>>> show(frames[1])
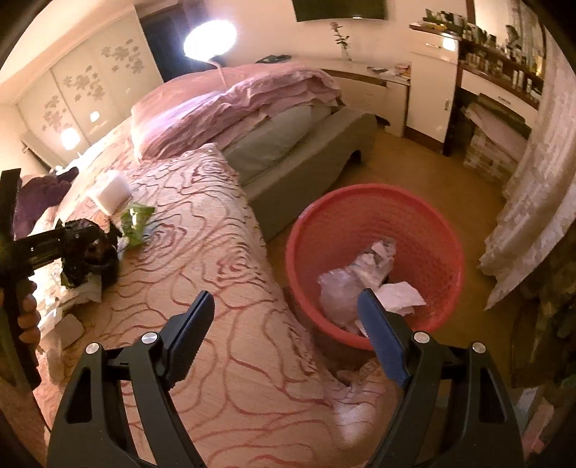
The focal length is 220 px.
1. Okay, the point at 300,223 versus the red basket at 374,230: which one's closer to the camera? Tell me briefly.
The point at 300,223 is in front.
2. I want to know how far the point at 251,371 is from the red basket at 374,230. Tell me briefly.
Around 264 mm.
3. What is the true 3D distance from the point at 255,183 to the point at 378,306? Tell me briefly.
Best guess: 738 mm.
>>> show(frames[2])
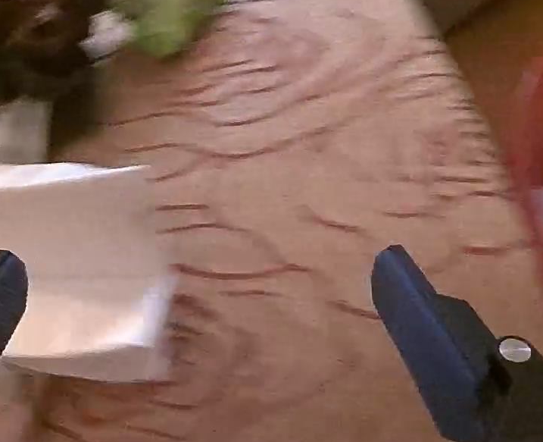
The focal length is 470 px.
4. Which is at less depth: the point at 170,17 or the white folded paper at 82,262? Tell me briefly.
The white folded paper at 82,262, it seems.
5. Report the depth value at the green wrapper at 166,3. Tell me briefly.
The camera is 197 mm from the green wrapper at 166,3.
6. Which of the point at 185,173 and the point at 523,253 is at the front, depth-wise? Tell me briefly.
Closer: the point at 523,253
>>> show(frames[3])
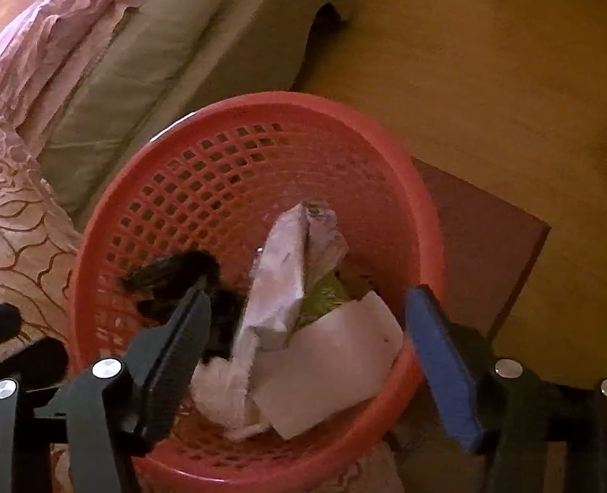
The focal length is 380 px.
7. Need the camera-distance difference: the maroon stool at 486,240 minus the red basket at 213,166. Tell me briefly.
Estimated 73 mm.
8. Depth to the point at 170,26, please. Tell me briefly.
It's roughly 646 mm from the lens.
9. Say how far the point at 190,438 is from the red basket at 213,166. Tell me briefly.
approx 166 mm
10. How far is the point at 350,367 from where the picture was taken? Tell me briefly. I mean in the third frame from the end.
It's roughly 301 mm from the lens.
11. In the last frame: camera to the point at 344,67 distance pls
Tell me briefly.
Maybe 910 mm.
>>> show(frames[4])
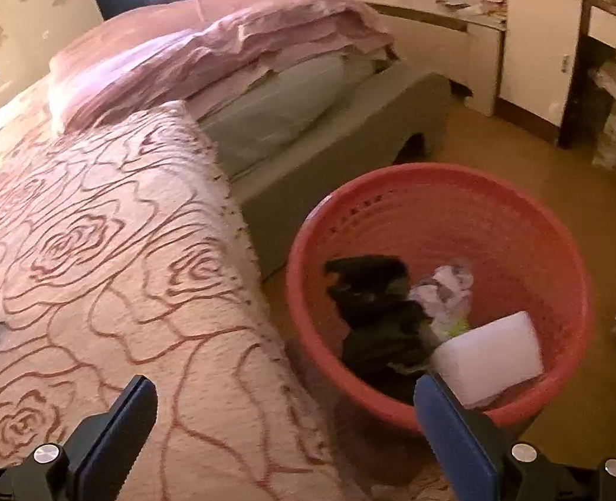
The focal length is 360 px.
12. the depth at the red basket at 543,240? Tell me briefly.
I'd say 235 mm.
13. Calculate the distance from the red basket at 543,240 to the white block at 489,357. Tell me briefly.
About 105 mm, straight-line.
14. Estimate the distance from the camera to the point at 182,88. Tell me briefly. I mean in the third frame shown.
About 697 mm from the camera.
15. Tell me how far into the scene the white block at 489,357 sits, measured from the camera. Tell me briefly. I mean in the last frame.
Maybe 201 mm.
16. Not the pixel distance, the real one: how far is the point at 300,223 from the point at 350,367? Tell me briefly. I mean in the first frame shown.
Around 245 mm.
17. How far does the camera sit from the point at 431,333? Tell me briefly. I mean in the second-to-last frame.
That's 93 mm.
